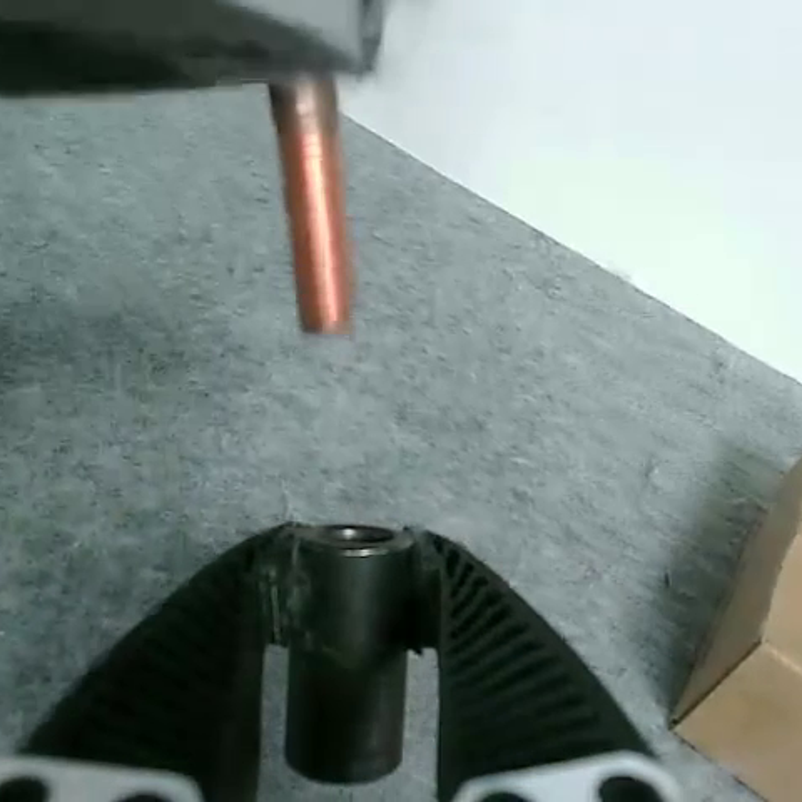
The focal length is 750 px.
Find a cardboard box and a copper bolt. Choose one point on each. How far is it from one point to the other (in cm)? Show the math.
Cardboard box: pixel (771, 709), depth ≈ 21.0 cm
Copper bolt: pixel (303, 104), depth ≈ 9.7 cm
Offset across the image ≈ 17.0 cm
Depth offset = 21.0 − 9.7 = 11.3 cm
Distance = √(offset across the image² + depth offset²) = √(17.0² + 11.3²) = 20.4 cm
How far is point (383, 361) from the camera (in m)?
0.343
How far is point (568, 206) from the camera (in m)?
0.483
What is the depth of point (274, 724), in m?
0.201
